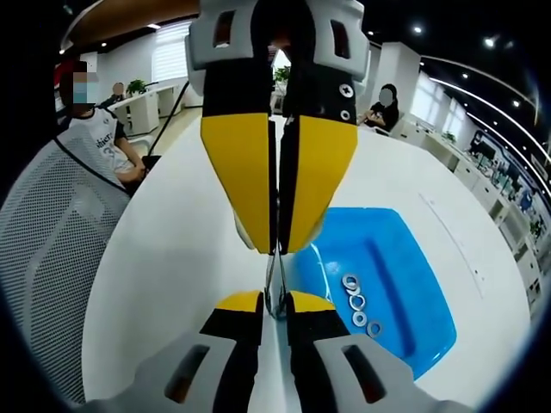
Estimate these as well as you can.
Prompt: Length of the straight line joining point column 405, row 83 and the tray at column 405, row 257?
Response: Roughly 4771 mm in a straight line.

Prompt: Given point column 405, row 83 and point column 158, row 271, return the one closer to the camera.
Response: Point column 158, row 271 is nearer.

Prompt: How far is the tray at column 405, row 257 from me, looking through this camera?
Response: Around 152 mm.

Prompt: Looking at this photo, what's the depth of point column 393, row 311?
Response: The camera is 138 mm from point column 393, row 311.

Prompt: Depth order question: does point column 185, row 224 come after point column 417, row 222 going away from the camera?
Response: no

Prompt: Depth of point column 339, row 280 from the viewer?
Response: Looks like 165 mm.

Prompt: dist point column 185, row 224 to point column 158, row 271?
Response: My estimate is 68 mm.

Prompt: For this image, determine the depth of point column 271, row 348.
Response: 114 mm from the camera.

